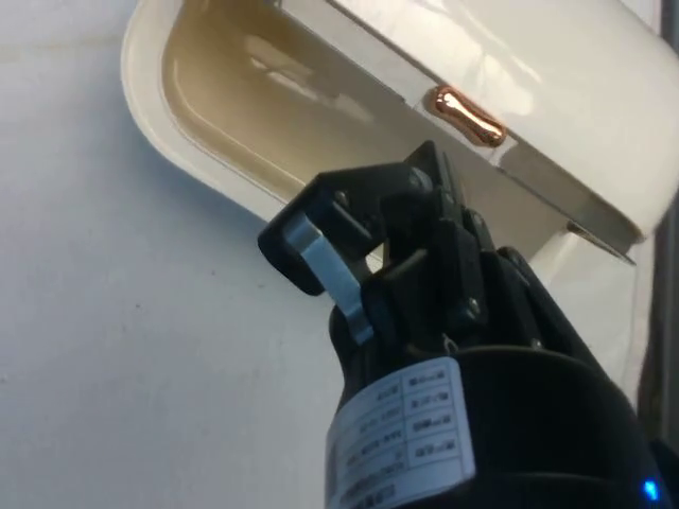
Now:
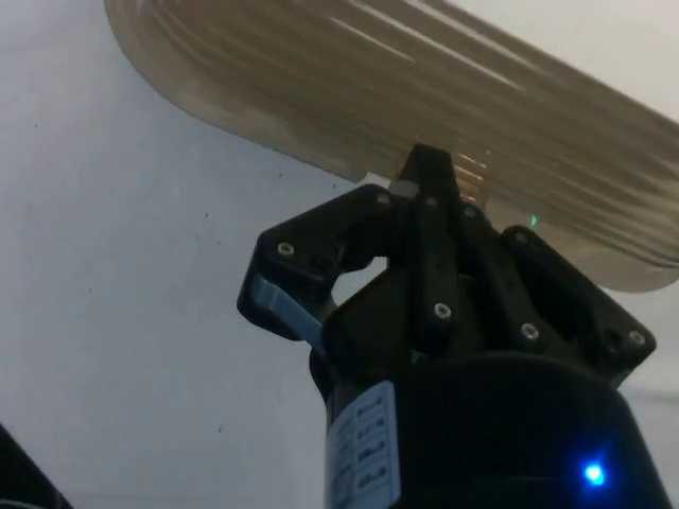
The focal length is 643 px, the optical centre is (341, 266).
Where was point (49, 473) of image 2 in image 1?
out of view
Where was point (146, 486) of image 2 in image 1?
out of view
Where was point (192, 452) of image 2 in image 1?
out of view
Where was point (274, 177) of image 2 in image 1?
[205, 274]
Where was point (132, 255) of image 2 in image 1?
[52, 343]
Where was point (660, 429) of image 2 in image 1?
out of view
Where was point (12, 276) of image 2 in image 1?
out of view
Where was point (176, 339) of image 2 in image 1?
[76, 443]
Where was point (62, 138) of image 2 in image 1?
[13, 220]
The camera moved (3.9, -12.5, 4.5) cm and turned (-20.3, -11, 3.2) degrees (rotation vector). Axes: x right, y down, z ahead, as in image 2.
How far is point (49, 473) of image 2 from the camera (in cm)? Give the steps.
Match in image 1: out of view, so can't triangulate
Depth: about 74.4 cm
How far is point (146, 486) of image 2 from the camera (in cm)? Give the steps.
Match in image 1: out of view, so can't triangulate
Depth: about 76.3 cm
